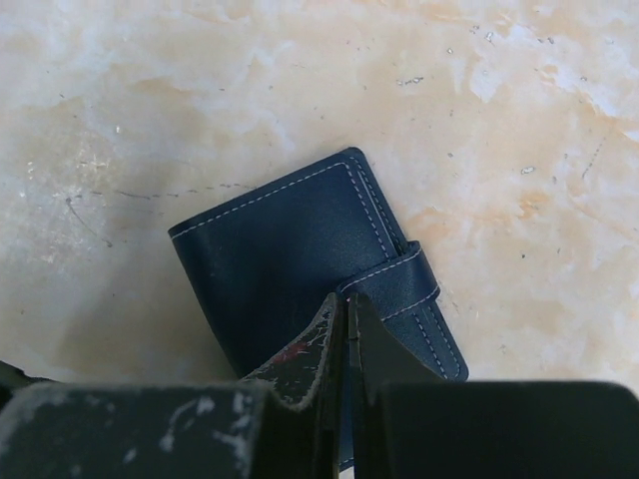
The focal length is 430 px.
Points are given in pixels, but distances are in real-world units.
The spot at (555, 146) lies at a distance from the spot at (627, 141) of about 0.036 meters.
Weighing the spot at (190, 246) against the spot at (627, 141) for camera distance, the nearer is the spot at (190, 246).
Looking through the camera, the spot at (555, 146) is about 0.177 meters away.
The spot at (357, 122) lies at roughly 0.172 meters from the camera.
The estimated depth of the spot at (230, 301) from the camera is 0.154 meters.
